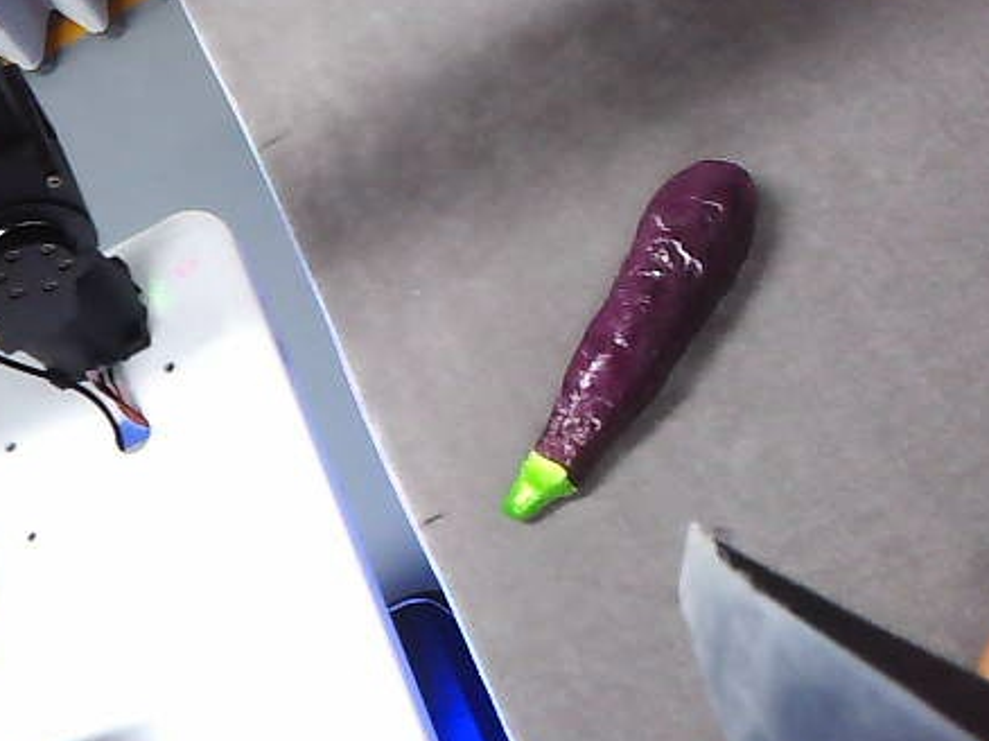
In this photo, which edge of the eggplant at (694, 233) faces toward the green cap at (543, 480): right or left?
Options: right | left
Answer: left
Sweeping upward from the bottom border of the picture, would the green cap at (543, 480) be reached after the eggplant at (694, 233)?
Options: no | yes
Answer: no
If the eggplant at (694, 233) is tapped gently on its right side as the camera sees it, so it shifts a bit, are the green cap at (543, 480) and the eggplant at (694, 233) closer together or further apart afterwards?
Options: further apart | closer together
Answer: closer together
